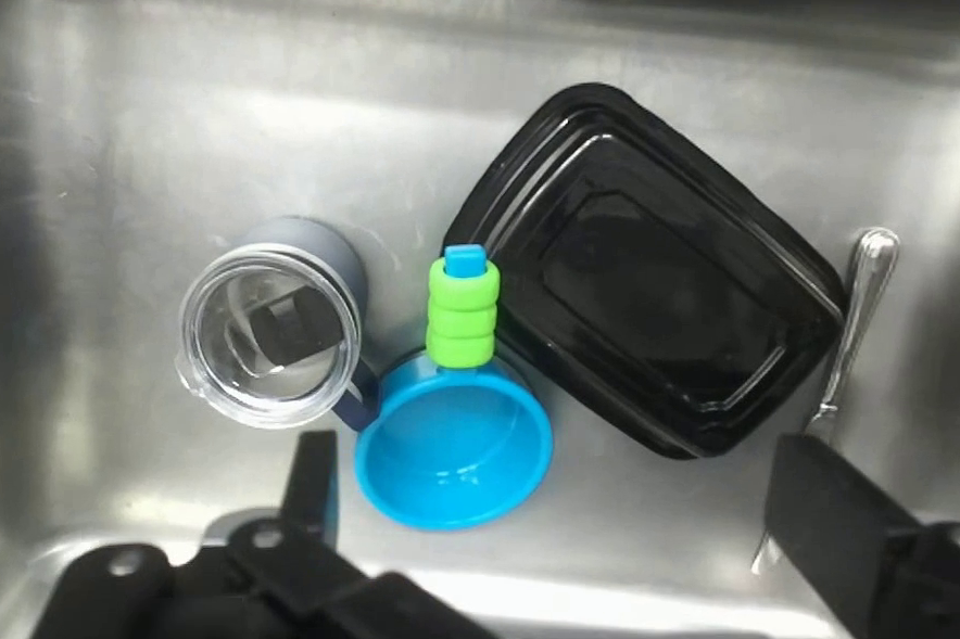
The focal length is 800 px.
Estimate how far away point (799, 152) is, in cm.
43.4
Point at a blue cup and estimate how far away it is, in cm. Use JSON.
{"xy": [455, 448], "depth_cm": 51.7}
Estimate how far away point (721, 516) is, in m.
0.527
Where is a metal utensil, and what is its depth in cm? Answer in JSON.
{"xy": [857, 306], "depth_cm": 45.9}
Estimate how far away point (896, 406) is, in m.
0.471
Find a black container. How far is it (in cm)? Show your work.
Pixel: (651, 273)
Opposite edges: (496, 158), (785, 401)
Apparent span = √((785 − 496)² + (401 − 158)²) = 378 px
Physical span ≈ 21.5 cm
Depth = focal length × physical span ÷ apparent span = 800 × 21.5 ÷ 378 = 45.5 cm
